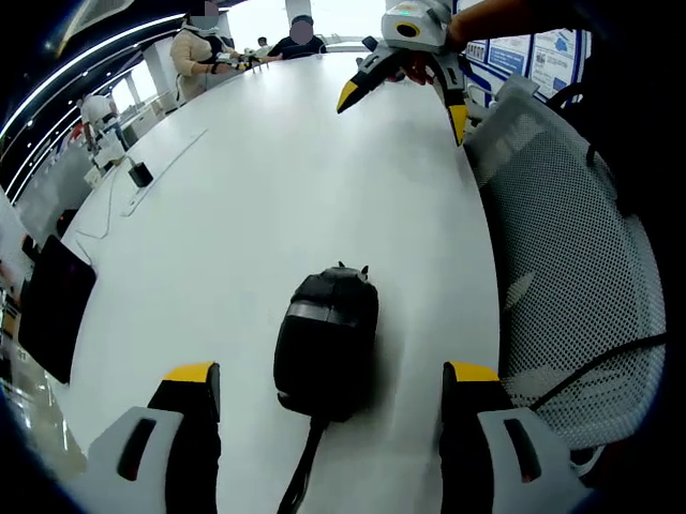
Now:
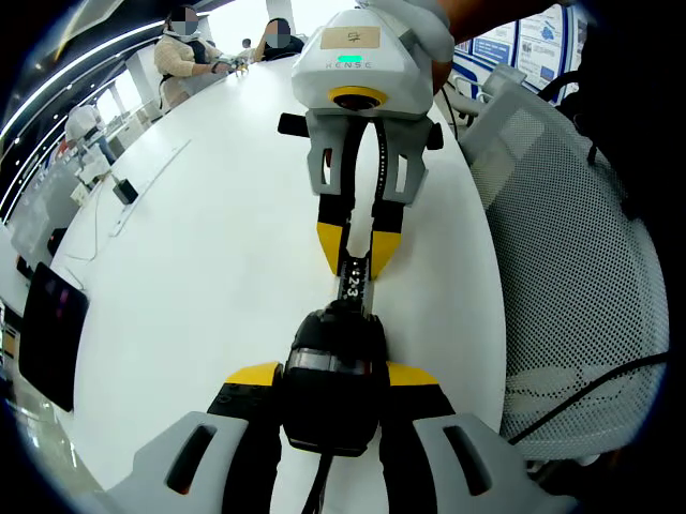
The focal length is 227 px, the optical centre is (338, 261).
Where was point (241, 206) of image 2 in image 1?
[255, 190]
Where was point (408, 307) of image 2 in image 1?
[406, 288]
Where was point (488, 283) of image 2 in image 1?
[484, 272]
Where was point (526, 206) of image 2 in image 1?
[524, 204]
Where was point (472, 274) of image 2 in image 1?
[468, 263]
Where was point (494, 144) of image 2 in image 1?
[497, 147]
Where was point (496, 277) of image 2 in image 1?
[492, 268]
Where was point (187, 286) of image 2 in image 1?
[197, 260]
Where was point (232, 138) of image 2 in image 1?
[248, 130]
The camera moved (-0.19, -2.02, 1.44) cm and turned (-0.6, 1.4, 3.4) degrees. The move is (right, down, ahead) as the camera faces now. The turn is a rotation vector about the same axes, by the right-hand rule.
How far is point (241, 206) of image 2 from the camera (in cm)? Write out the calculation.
Same point in image 1: (255, 190)
Lens distortion: too large to triangulate
Depth ~ 25.4 cm
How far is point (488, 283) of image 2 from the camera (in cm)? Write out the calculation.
Same point in image 1: (484, 272)
Lens distortion: too large to triangulate
Depth ~ 18.3 cm
